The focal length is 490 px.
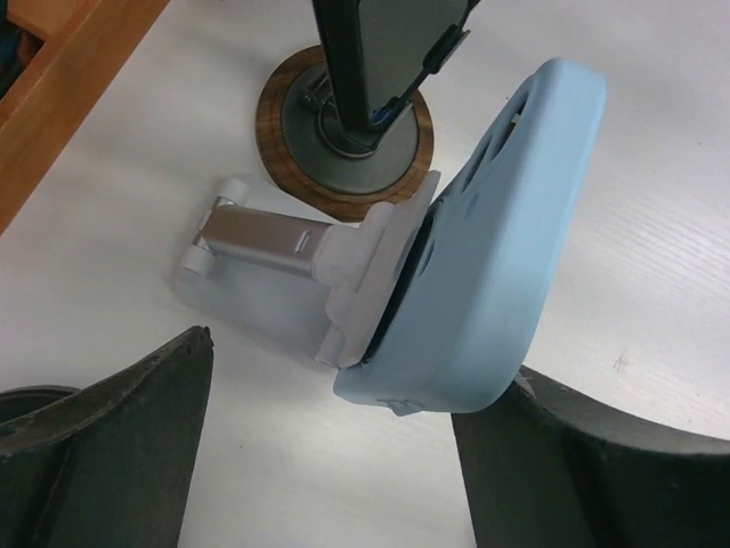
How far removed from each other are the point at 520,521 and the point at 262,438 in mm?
158

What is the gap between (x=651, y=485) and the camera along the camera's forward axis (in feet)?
0.172

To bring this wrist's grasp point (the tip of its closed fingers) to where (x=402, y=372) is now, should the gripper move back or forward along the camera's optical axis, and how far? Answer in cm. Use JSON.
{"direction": "back", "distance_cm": 4.7}

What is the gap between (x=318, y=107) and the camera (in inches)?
9.42

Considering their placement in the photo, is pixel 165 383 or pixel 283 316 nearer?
pixel 165 383

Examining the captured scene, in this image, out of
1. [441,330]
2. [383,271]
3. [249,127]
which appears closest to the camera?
[441,330]

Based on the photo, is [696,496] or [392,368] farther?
[392,368]

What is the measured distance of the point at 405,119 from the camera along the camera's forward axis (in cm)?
25.8

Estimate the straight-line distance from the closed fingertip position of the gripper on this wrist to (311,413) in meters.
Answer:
0.096

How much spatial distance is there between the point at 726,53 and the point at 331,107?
29.3 cm

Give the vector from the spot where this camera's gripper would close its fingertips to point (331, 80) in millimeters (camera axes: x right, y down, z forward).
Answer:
(1, -82, 12)

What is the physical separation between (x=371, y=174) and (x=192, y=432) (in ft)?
0.532

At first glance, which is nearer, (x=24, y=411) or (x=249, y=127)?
(x=24, y=411)

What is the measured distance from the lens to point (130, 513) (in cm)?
8.3

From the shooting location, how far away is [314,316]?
0.237 m

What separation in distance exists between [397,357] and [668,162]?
29.3 cm

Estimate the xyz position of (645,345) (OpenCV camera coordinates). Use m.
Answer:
(0.163, 0.042, 0.297)

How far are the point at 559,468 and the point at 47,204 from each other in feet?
0.732

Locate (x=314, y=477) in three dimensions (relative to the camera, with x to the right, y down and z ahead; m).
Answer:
(-0.024, 0.095, 0.228)

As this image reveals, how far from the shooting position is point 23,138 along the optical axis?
7.03 inches

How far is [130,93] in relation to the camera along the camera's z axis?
0.737ft

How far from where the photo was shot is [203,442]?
0.215 meters

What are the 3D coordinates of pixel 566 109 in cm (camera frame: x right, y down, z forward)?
(3.7, -3.0, 9.3)

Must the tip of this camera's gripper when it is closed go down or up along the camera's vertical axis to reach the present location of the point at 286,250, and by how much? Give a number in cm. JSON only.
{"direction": "up", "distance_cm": 2.8}

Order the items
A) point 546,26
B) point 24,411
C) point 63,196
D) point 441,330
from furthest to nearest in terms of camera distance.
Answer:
point 546,26
point 63,196
point 24,411
point 441,330

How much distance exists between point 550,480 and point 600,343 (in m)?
0.237

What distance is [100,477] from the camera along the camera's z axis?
0.072 metres
